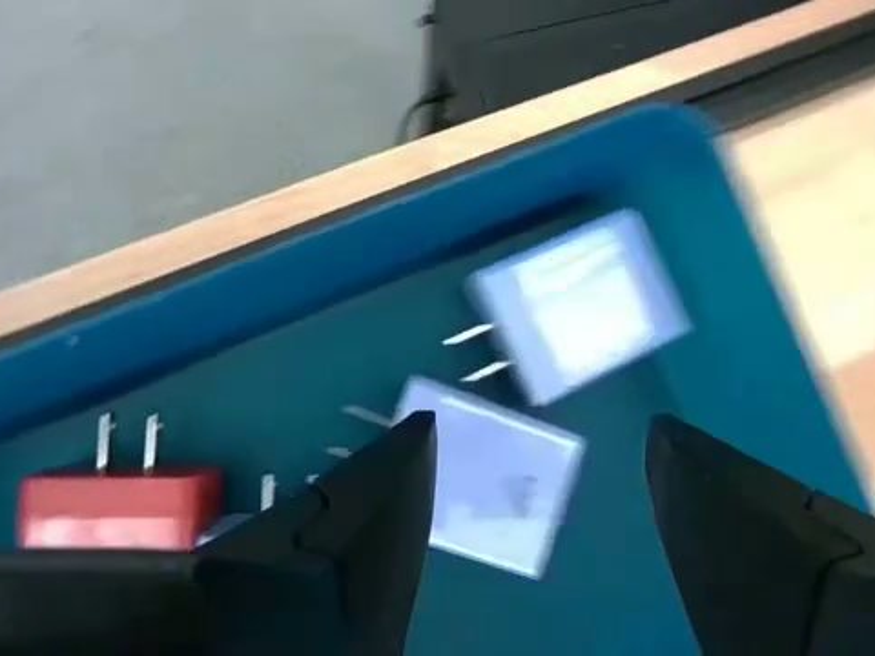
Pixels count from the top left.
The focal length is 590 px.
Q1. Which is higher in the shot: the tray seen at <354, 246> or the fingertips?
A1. the tray seen at <354, 246>

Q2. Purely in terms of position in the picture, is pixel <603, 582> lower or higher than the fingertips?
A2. lower

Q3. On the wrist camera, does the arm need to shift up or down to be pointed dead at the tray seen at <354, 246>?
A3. up

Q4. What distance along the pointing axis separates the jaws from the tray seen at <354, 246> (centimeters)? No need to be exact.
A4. around 6 centimetres

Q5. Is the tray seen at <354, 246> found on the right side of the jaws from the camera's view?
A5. no

